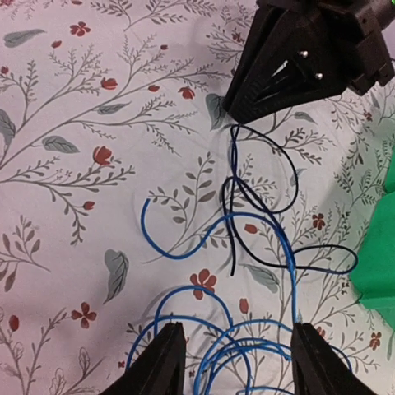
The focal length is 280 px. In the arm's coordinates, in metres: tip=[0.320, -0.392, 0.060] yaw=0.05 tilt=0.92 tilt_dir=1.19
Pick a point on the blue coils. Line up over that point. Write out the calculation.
Blue coils: at (294, 288)
Going straight down, the gripper lands at: (187, 321)
Offset right in the image ≈ 0.074 m
Offset up in the image ≈ 0.020 m
Image right, in the arm's axes = (cos(yaw), sin(yaw)) = (cos(0.05), sin(0.05)) = (0.999, 0.050)
Image up, in the arm's axes = (-sin(yaw), cos(yaw)) = (-0.050, 0.999)
Move = offset right × image right + offset up × image up = 0.074 × (0.999, 0.050) + 0.020 × (-0.050, 0.999) = (0.073, 0.024) m
Target = tip + move = (0.320, -0.392) + (0.073, 0.024) = (0.393, -0.368) m
Distance to move = √(0.073² + 0.024²) = 0.077 m
Already lined up (within 0.02 m)? 0.077 ≥ 0.02, so no
